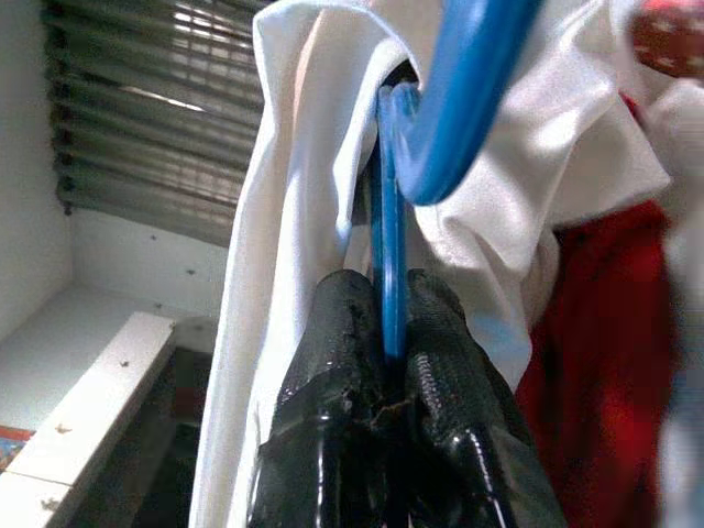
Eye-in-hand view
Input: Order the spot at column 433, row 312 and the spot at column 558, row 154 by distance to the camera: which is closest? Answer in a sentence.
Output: For the spot at column 433, row 312 versus the spot at column 558, row 154, closer to the camera is the spot at column 433, row 312.
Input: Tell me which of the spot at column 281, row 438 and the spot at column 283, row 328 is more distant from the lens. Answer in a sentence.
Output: In terms of distance to the camera, between the spot at column 281, row 438 and the spot at column 283, row 328 the larger belongs to the spot at column 283, row 328.
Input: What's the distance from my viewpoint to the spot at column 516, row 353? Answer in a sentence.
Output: Looking through the camera, the spot at column 516, row 353 is about 0.116 meters away.
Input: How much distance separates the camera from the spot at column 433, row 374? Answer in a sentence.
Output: The camera sees the spot at column 433, row 374 at a depth of 0.063 meters.
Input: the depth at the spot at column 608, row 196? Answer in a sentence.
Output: From the lens, the spot at column 608, row 196 is about 0.140 meters away.
